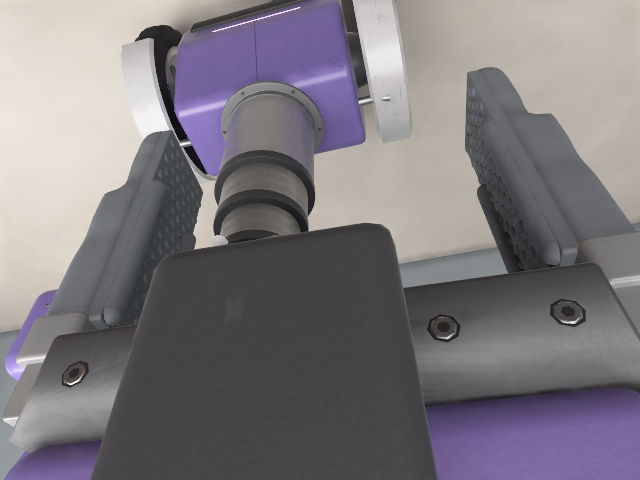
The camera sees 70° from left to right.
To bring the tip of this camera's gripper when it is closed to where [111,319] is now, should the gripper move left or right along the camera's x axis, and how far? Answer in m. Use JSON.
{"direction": "left", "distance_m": 0.046}

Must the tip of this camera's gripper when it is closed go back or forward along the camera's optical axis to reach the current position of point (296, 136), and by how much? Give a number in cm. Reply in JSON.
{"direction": "forward", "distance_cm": 60.3}

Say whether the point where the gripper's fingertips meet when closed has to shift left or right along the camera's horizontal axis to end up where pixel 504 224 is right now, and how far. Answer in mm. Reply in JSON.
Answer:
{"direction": "right", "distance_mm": 48}

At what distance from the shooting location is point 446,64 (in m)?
1.179

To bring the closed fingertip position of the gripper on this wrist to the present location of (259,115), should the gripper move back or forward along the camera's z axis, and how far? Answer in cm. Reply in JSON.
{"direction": "forward", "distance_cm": 61.5}

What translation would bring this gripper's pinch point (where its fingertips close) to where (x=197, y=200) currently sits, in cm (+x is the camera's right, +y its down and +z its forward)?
(-4.4, 2.1, 0.8)

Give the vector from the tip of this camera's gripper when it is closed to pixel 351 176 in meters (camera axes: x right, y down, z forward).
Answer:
(0.099, -0.165, 1.282)

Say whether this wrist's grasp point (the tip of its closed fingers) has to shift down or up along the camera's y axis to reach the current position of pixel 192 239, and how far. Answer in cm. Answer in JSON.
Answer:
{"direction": "down", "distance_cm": 3.4}

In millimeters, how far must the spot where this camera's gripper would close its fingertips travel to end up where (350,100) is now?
727

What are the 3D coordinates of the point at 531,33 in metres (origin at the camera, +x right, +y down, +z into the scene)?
(0.522, -0.510, 1.125)

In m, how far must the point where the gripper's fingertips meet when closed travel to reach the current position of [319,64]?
0.719

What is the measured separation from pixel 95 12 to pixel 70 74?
0.193 metres

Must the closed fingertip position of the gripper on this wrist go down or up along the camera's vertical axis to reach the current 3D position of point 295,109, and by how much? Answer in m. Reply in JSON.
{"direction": "up", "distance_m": 0.198}

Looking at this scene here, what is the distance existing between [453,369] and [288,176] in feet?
2.104

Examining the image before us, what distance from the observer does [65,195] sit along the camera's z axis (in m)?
1.476

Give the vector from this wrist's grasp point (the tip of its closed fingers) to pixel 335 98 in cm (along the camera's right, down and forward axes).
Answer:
(2.8, -22.6, 68.6)

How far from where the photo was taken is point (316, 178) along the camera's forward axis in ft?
4.724

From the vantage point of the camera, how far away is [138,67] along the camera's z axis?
2.883ft

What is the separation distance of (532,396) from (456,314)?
0.015 m

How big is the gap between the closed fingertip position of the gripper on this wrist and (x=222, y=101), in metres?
0.749
